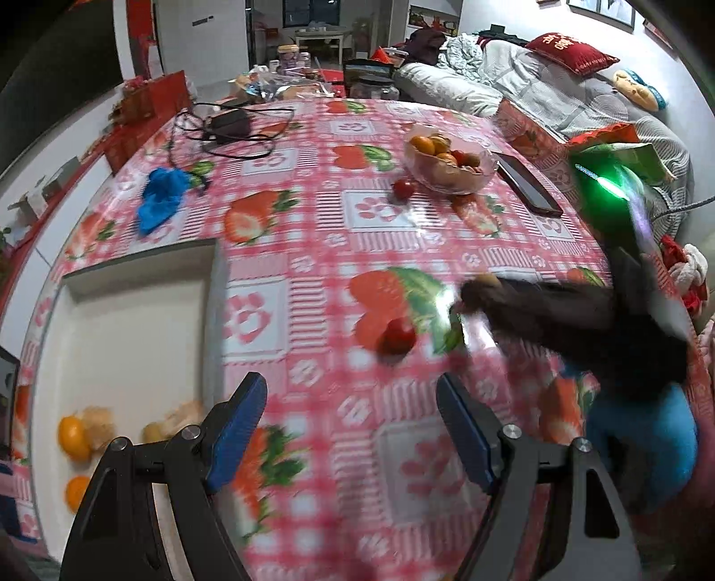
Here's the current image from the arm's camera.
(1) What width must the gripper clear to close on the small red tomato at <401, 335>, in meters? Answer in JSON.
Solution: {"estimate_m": 0.023}
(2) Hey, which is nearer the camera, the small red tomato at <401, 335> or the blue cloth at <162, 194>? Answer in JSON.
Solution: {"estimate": "small red tomato"}
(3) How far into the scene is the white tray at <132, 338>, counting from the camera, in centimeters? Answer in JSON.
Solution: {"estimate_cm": 17.7}
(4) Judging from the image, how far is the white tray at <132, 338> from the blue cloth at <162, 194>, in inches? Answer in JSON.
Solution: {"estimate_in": 7.8}
